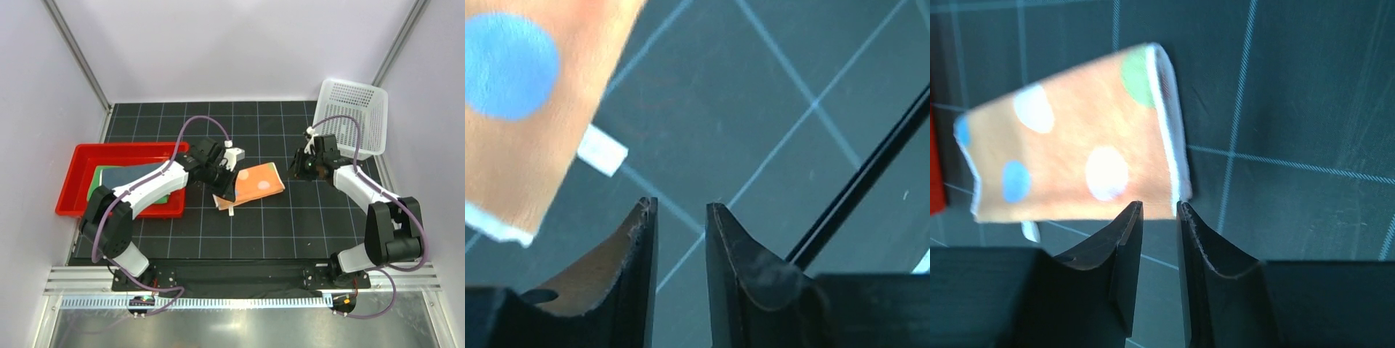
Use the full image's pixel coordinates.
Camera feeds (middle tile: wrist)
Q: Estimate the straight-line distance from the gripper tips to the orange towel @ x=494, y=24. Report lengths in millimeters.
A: 108 mm
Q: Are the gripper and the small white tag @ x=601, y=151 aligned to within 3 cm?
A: no
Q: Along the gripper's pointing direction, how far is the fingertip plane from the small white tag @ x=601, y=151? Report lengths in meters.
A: 0.070 m
